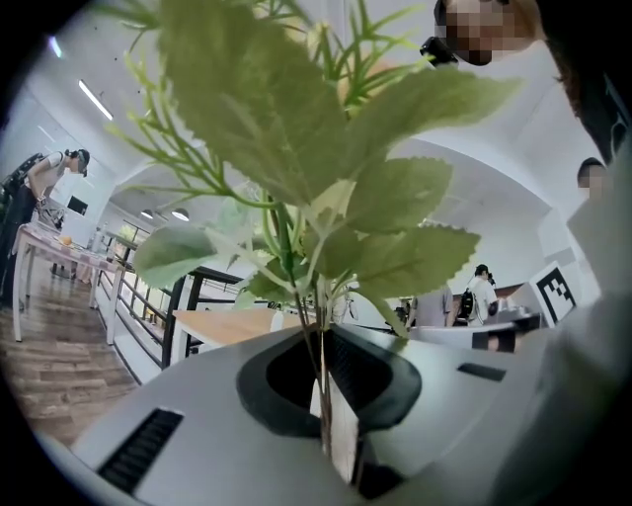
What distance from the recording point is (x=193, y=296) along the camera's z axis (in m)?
0.848

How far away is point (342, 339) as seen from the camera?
0.082m
